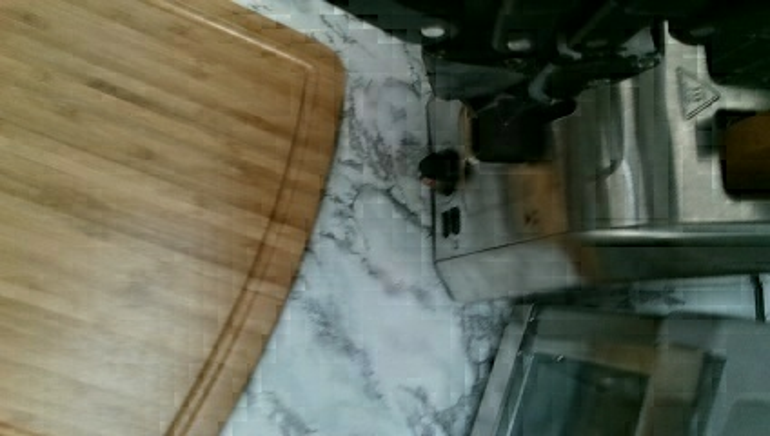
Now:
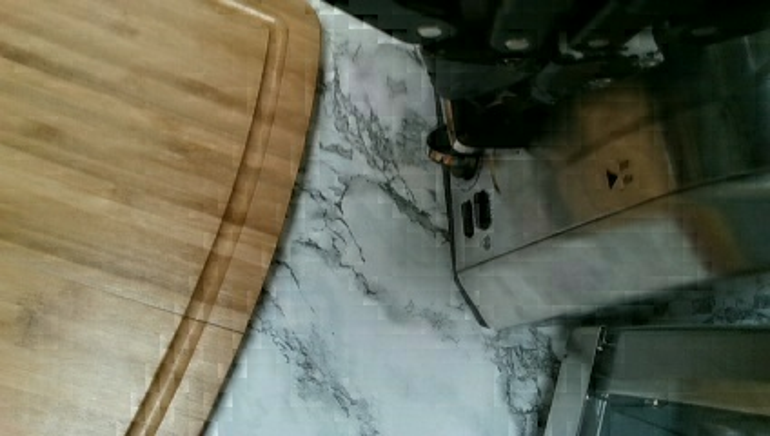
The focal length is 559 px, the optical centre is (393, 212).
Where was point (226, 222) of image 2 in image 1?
[272, 221]
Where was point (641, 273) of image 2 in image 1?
[545, 278]
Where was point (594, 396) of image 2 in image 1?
[523, 354]
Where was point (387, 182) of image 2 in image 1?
[388, 189]
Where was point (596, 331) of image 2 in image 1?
[529, 308]
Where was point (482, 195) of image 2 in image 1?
[455, 210]
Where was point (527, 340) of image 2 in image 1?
[485, 310]
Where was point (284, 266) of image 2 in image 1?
[310, 252]
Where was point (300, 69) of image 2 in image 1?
[327, 105]
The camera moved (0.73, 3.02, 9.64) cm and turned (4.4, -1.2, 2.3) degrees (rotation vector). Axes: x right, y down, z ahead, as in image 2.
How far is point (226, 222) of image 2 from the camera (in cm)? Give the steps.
In image 1: (272, 221)
Lens distortion: small
Without the rotation = (272, 221) rotated by (-4.4, 1.2, -2.3) degrees = (285, 269)
Parallax in x = 285 - 226 = 59 px
Pixels from centre = 285 - 393 = -108 px
Depth = (focal length · move right - pixels from centre · move ahead) / parallax = (559 · 0.73 - (-108) · 9.64) / 59 = (408.07 - (-1041.12)) / 59 = 1449.19 / 59 = 24.6 cm
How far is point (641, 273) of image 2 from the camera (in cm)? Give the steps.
In image 1: (545, 278)
Lens distortion: small
Without the rotation = (545, 278) rotated by (-4.4, 1.2, -2.3) degrees = (563, 316)
Parallax in x = 563 - 641 = -78 px
Pixels from centre = 563 - 393 = 170 px
Depth = (focal length · move right - pixels from centre · move ahead) / parallax = (559 · 0.73 - 170 · 9.64) / (-78) = (408.07 - 1638.8) / (-78) = -1230.73 / (-78) = 15.8 cm
